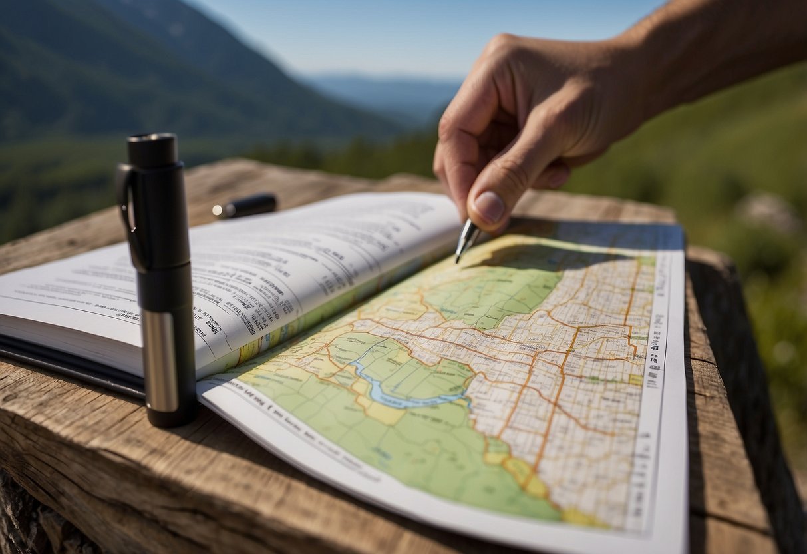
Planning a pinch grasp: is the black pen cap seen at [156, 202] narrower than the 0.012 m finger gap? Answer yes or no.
No.
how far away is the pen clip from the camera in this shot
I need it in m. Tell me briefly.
Looks like 0.286 m.
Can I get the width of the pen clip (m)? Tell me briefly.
About 0.007 m across.
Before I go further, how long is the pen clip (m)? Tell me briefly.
Around 0.047 m long.
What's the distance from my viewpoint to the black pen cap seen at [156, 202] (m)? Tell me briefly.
0.284 m.
